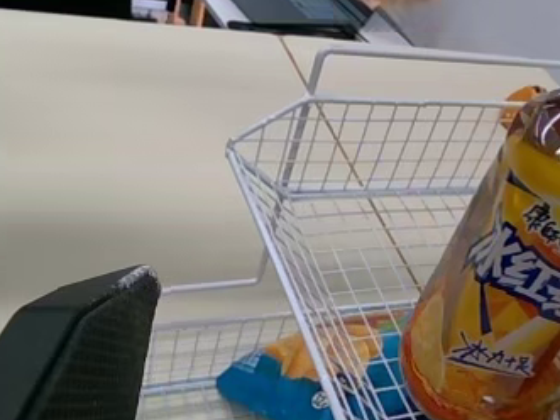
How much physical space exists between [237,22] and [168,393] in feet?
2.48

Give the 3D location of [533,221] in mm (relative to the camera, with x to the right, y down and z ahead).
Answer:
(68, 3, 172)

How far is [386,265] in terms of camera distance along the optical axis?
19.93 inches

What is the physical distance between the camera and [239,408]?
1.255ft

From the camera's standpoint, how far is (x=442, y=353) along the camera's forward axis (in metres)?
0.21

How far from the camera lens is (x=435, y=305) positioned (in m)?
0.22

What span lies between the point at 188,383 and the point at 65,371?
1.091 ft

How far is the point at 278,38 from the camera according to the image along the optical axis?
2.523 ft

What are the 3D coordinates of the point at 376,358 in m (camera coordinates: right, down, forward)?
(0.044, 0.068, 0.299)

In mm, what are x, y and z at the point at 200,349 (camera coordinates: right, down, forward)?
(-48, 87, 413)

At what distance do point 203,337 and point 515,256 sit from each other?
0.28 m

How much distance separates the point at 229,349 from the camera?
41.6 centimetres

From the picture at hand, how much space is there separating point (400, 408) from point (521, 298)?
0.11 metres

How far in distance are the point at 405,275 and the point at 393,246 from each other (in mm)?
27

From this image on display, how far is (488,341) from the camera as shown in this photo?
19.8 centimetres

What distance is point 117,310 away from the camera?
8.6 cm

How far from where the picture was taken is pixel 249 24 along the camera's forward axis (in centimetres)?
103.6

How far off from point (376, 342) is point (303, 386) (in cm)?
3.9
